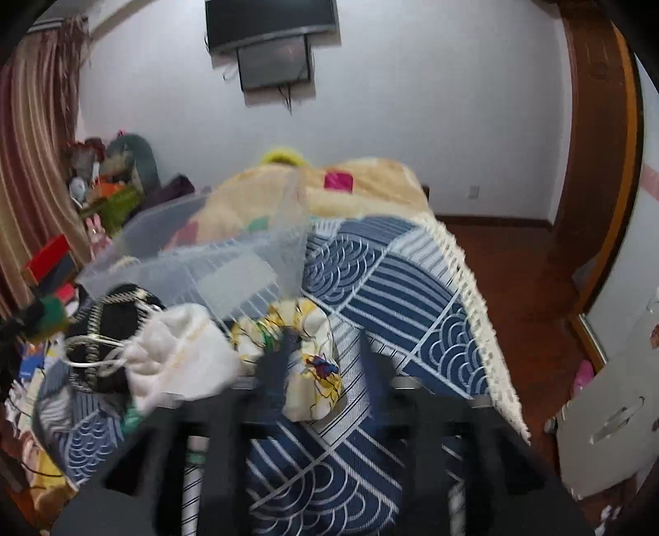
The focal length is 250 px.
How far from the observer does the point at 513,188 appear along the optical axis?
1.413 meters

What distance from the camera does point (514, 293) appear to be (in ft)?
3.564

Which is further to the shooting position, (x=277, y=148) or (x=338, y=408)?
(x=277, y=148)

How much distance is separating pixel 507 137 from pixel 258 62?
5.339 ft

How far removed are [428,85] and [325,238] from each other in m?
1.464

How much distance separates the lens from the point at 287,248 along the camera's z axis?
178mm

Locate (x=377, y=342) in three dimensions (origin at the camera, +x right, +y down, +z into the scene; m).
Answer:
(0.038, 0.048, 0.170)

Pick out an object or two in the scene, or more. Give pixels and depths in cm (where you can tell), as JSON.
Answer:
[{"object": "wooden floor", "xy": [515, 289], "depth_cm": 110.8}, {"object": "clear box", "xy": [214, 256]}, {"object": "black cloth", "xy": [111, 322], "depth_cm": 15.4}, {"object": "yellow-and-white patterned cloth", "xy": [313, 362], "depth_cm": 14.1}, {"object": "white pouch", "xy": [181, 355], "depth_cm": 12.8}]

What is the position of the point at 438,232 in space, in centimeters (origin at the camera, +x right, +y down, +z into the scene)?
(13.3, -4.7, 26.8)

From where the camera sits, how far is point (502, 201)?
4.890 feet

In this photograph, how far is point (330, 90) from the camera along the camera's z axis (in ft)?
3.833

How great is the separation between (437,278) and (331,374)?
12.1 centimetres

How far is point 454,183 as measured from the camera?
146.1 cm

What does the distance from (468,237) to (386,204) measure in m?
1.209

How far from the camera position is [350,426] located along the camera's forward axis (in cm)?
13.1

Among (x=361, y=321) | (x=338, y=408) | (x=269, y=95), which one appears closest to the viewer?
(x=338, y=408)

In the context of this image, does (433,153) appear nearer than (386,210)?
No

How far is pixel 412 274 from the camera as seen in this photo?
0.203 metres
